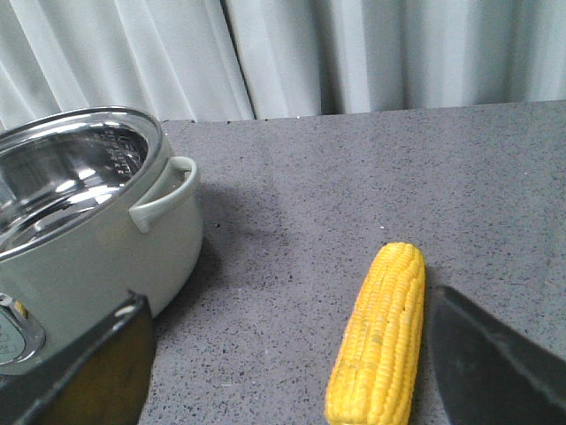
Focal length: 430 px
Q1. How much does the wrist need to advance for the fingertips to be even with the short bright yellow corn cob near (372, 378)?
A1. roughly 108 mm

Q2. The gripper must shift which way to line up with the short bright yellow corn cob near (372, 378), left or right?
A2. right

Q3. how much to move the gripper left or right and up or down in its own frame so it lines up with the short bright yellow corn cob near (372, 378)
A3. right by 53 mm, then down by 119 mm

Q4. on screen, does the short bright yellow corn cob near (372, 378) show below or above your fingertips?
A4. below

